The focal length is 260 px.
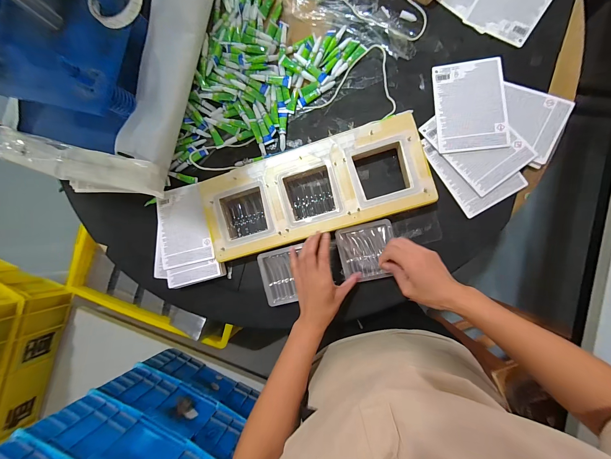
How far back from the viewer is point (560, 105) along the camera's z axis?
453 millimetres

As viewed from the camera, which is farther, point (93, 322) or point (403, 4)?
point (93, 322)

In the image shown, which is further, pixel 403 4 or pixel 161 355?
pixel 161 355

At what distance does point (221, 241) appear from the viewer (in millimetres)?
517

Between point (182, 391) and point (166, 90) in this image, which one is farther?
point (182, 391)

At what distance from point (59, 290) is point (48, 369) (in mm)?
260

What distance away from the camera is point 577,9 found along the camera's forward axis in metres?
0.466

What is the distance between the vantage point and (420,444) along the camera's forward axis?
21.7 centimetres

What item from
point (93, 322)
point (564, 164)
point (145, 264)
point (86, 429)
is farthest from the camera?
point (564, 164)

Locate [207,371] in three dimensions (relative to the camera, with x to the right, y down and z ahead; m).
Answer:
(-0.267, 0.389, 0.716)

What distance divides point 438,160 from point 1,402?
126.2cm

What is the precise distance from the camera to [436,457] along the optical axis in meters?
0.206

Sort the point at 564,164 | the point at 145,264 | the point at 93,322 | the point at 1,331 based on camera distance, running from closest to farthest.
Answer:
the point at 145,264 → the point at 1,331 → the point at 93,322 → the point at 564,164

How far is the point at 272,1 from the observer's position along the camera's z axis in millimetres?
542

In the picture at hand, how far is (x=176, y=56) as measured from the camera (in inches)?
19.32

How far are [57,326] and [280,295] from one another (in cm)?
79.1

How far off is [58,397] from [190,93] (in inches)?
39.45

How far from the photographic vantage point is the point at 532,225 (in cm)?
114.2

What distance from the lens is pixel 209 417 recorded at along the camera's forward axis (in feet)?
1.893

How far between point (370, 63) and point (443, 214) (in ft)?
1.071

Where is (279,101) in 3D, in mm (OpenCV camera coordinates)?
(-53, -259, 531)

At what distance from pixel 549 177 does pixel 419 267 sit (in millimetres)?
1139

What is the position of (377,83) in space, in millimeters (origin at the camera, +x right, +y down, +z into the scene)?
(139, -281, 506)
